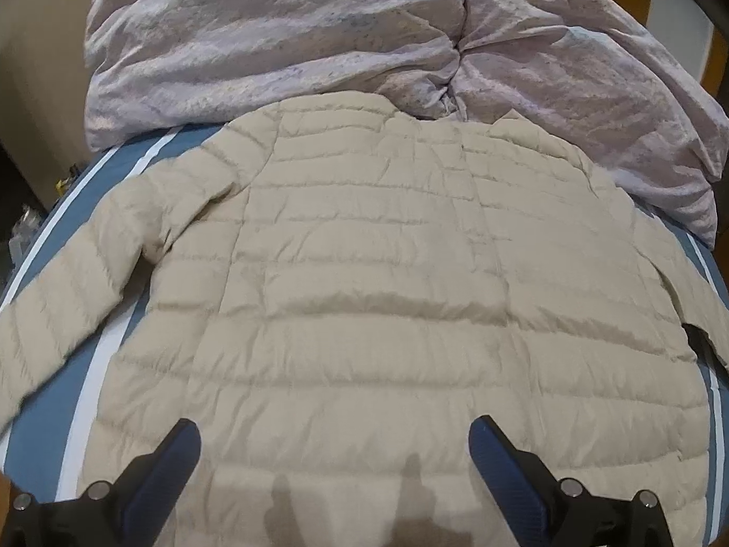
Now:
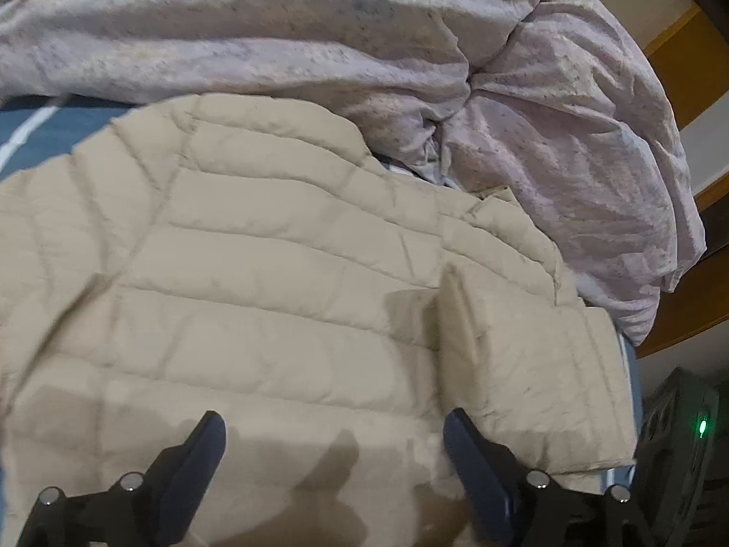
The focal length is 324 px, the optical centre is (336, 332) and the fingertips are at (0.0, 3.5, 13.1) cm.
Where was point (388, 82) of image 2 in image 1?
[394, 64]
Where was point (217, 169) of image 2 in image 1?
[300, 134]
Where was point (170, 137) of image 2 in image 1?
[266, 123]
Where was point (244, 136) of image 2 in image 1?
[312, 114]
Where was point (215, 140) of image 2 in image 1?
[296, 120]
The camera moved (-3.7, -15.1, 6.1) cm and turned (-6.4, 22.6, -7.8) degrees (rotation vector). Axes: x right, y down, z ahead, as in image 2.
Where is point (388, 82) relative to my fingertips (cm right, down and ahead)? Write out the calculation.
In image 1: (394, 64)
Lens distortion: too large to triangulate
Depth ≈ 21.5 cm
Right of the camera ≈ 4.4 cm
Down from the camera ≈ -21.5 cm
Offset = (right, down, depth) - fingertips = (4.4, -21.5, 21.5) - (0.0, 3.5, 13.1) = (4.4, -25.0, 8.4) cm
Would the fingertips close on that exact spot? no
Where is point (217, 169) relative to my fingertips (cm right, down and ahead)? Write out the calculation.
In image 1: (300, 134)
Lens distortion: too large to triangulate
Depth ≈ 18.2 cm
Right of the camera ≈ -7.8 cm
Down from the camera ≈ -10.6 cm
Offset = (right, down, depth) - fingertips = (-7.8, -10.6, 18.2) - (0.0, 3.5, 13.1) = (-7.8, -14.1, 5.1) cm
Would the fingertips close on that exact spot? no
